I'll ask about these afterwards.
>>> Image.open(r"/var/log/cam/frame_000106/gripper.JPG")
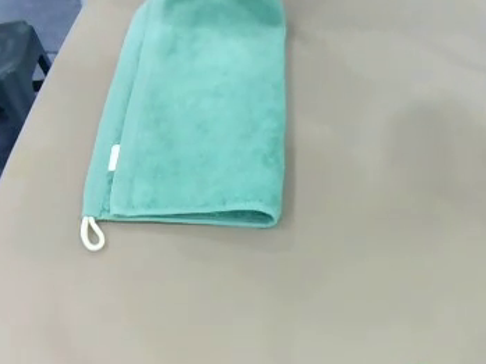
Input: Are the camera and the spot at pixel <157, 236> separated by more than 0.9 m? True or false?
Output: False.
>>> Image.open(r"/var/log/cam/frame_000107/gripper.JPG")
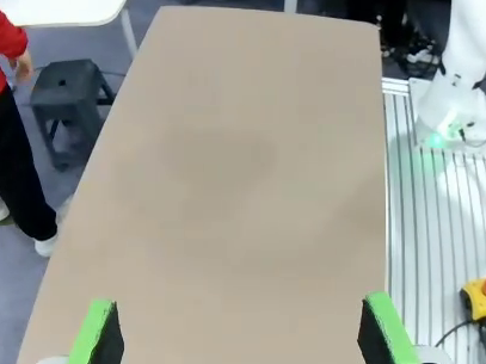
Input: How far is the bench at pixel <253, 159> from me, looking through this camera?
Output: 0.846 m.
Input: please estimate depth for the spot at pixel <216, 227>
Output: 0.769 m.
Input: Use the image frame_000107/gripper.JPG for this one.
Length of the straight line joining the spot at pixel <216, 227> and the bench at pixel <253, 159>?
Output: 0.162 m.
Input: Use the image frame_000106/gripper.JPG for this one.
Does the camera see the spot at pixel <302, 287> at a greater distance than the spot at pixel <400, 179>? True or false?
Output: False.
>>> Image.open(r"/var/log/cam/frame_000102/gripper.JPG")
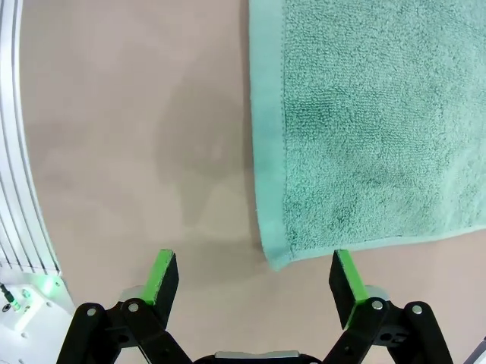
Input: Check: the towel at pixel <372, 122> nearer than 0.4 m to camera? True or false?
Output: True.
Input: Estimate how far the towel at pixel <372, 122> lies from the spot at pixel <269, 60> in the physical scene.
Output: 0.069 m.
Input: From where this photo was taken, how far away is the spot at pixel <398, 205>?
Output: 0.168 m.
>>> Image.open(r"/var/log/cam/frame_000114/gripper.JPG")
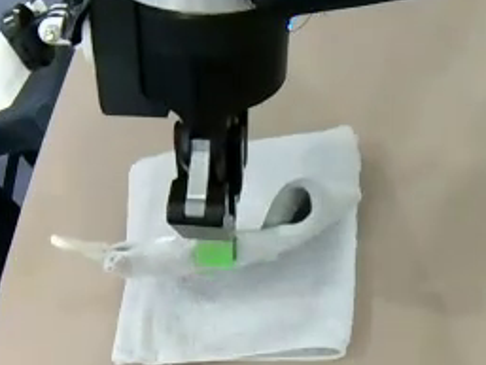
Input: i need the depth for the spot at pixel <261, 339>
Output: 0.465 m.
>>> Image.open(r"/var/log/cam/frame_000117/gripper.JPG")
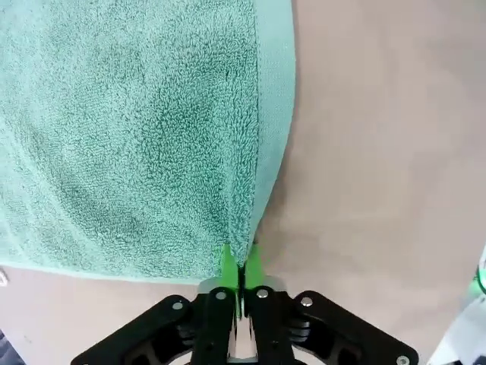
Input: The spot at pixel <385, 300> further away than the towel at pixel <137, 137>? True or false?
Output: True.
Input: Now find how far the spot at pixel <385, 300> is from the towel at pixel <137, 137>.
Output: 0.187 m.
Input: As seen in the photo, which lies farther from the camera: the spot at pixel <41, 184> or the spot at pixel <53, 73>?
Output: The spot at pixel <41, 184>.
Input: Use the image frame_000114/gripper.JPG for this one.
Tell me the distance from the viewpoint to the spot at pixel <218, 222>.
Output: 0.332 m.
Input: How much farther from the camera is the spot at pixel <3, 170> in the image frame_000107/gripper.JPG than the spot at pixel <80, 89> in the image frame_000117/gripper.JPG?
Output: 1.060 m.
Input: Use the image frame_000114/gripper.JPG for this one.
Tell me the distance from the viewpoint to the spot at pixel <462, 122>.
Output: 0.525 m.
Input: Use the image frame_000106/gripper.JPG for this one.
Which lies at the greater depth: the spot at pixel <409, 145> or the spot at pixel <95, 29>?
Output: The spot at pixel <95, 29>.
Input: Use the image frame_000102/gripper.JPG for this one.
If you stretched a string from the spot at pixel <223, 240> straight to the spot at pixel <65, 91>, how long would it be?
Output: 0.134 m.
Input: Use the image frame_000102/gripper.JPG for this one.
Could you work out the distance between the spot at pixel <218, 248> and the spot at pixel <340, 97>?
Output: 0.117 m.
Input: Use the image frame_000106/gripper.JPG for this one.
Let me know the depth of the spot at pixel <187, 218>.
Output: 0.441 m.
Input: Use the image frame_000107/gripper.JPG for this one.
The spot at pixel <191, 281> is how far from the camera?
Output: 0.715 m.
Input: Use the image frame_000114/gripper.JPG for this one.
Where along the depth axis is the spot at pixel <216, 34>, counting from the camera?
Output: 0.288 m.
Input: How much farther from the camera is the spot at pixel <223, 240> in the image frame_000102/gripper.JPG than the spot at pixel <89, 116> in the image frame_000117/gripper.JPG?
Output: 0.031 m.
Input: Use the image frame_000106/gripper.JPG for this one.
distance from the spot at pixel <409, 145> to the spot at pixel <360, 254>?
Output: 0.146 m.
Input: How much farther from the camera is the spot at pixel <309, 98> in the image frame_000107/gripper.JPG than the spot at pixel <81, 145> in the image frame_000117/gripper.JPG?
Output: 0.789 m.
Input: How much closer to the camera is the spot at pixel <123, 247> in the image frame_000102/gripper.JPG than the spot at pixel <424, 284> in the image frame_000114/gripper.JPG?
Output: 0.288 m.
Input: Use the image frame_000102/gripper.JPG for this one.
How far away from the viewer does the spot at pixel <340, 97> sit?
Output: 0.140 m.
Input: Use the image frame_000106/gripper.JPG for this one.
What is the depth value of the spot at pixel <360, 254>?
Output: 0.426 m.
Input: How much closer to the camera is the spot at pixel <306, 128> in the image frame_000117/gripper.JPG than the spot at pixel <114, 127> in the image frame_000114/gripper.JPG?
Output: 0.493 m.
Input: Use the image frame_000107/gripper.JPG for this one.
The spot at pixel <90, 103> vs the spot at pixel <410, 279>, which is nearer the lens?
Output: The spot at pixel <410, 279>.
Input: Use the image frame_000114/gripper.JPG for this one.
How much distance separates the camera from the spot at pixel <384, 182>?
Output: 0.512 m.
